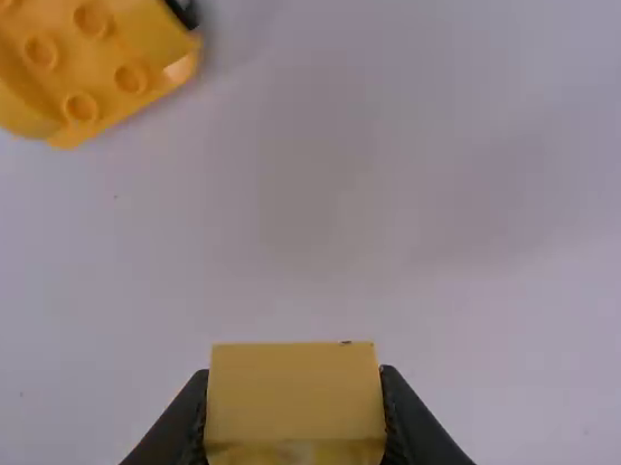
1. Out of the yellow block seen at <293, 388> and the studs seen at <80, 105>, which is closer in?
The yellow block.
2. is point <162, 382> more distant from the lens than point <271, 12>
Yes.
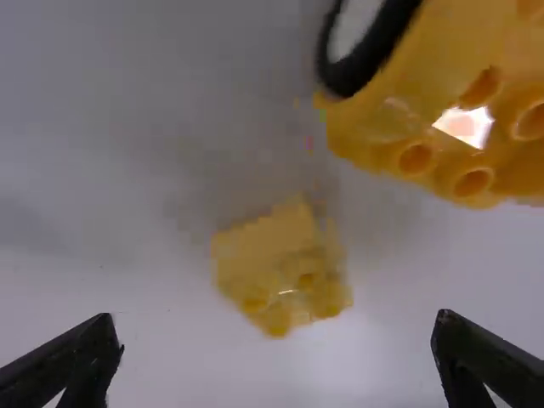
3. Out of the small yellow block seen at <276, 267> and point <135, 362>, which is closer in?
The small yellow block seen at <276, 267>.
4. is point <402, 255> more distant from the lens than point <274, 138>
Yes.
